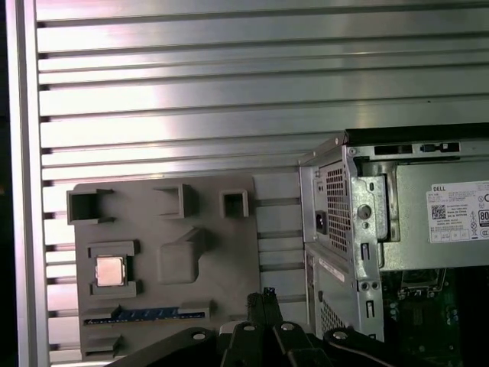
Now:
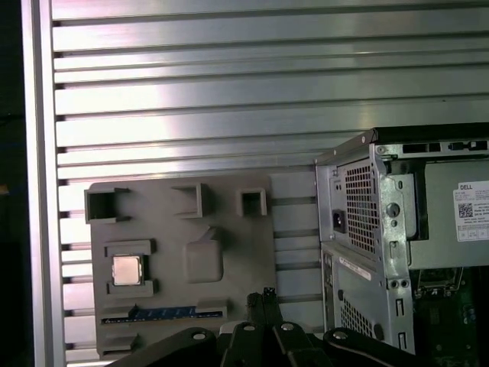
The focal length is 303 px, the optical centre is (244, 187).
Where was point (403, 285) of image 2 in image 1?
[374, 287]
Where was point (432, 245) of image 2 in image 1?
[404, 247]
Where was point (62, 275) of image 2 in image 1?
[46, 276]
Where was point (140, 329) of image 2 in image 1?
[123, 330]
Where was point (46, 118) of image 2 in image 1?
[31, 120]
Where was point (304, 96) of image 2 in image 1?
[288, 97]
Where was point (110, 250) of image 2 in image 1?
[93, 251]
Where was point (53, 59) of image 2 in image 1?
[38, 60]
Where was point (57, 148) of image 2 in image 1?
[42, 149]
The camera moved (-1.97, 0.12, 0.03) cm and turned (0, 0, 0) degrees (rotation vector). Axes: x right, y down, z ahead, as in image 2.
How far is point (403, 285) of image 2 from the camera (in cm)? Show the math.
In image 1: (374, 287)
Lens distortion: small
Without the rotation = (374, 287) rotated by (0, 0, 0) degrees = (374, 287)
Disparity in x = 374 − 403 = -29 px
Pixels from centre = 374 − 244 = 130 px
Depth = (focal length × move right − pixels from centre × move ahead) / disparity = (303 × (-1.97) − 130 × 0.03) / (-29) = (-596.91 − 3.9) / (-29) = -600.81 / (-29) = 20.7 cm
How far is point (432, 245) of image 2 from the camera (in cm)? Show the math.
In image 1: (404, 247)
Lens distortion: small
Without the rotation = (404, 247) rotated by (0, 0, 0) degrees = (404, 247)
Disparity in x = 404 − 432 = -28 px
Pixels from centre = 404 − 244 = 160 px
Depth = (focal length × move right − pixels from centre × move ahead) / disparity = (303 × (-1.97) − 160 × 0.03) / (-28) = (-596.91 − 4.8) / (-28) = -601.71 / (-28) = 21.5 cm
